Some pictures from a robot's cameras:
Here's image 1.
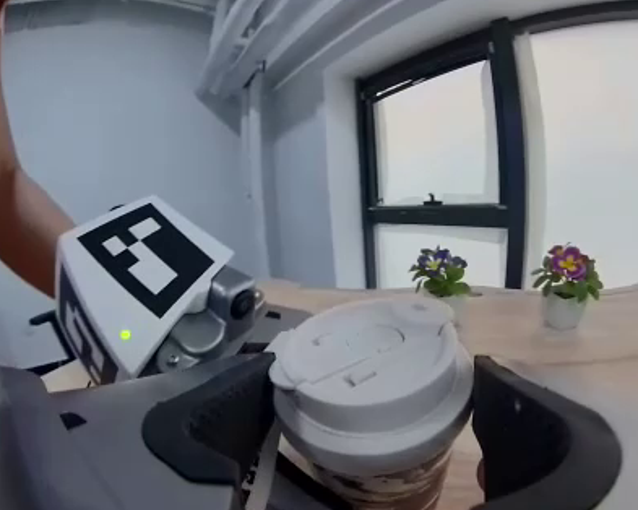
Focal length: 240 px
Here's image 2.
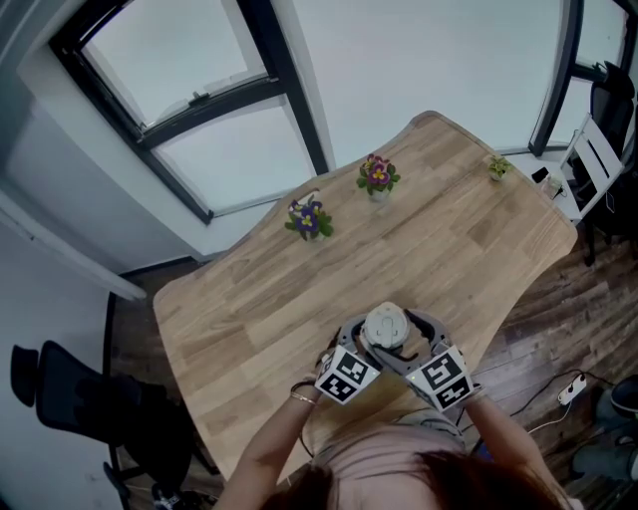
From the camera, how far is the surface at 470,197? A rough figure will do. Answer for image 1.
Roughly 102 centimeters.
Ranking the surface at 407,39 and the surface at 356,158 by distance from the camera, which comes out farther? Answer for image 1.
The surface at 356,158.
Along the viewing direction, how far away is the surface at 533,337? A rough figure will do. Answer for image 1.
Roughly 32 centimeters.
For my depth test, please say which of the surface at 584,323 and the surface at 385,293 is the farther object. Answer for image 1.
The surface at 385,293.
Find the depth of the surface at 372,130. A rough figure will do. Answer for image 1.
Roughly 138 centimeters.
